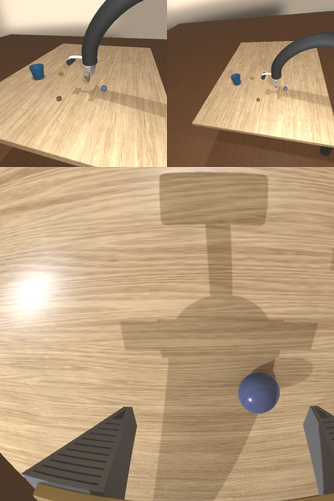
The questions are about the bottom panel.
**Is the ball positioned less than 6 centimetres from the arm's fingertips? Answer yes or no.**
No

